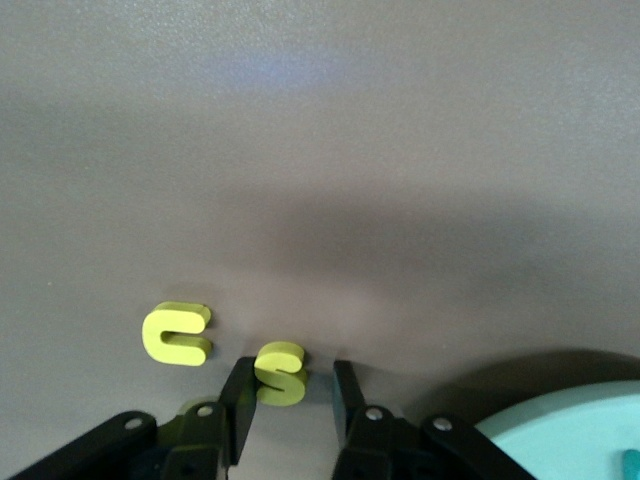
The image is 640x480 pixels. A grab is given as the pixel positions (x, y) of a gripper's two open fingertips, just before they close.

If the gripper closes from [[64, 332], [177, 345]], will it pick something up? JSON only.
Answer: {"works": false, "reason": "finger_hits_object"}

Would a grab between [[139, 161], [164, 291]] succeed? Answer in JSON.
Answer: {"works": false, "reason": "misses"}

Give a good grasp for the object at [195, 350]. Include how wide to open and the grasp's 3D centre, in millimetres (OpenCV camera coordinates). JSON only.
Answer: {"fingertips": [[123, 322], [239, 336]], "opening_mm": 46, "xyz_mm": [-55, 34, 150]}

